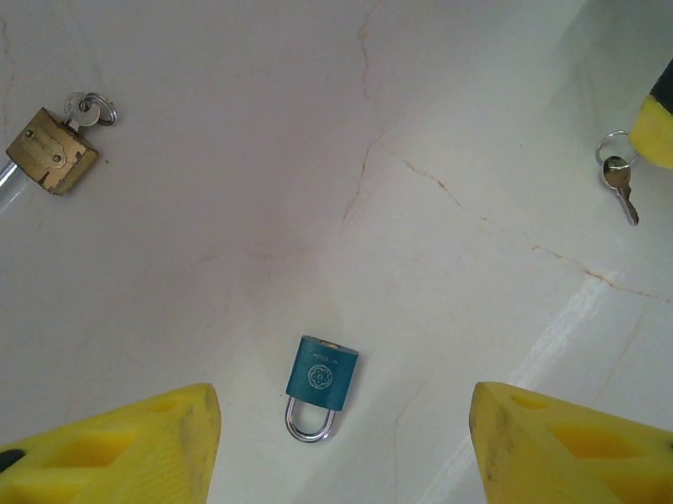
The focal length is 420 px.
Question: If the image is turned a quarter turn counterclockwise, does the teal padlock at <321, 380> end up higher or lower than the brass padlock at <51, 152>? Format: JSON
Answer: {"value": "higher"}

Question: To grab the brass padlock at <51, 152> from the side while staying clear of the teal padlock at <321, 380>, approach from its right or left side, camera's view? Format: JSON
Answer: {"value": "left"}

